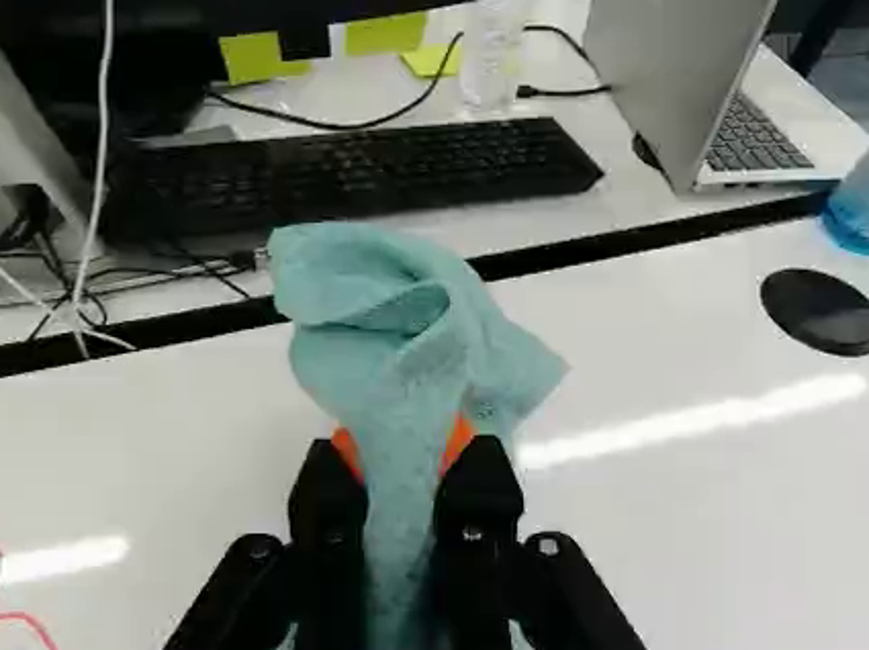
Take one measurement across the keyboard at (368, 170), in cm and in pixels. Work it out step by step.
Physical size ≈ 43.0 cm
Edge pixels: (105, 203), (578, 145)
Size in the image = √((578 − 105)² + (203 − 145)²) = 477 px
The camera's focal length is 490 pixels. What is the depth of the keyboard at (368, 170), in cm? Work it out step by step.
Depth = focal length × physical size / size in the image = 490 × 43.0 / 477 = 44.2 cm
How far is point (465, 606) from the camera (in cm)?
10.7
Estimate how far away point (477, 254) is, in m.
0.419
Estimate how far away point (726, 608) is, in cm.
26.0
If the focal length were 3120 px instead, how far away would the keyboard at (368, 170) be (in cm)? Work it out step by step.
Depth = focal length × physical size / size in the image = 3120 × 43.0 / 477 = 281.3 cm
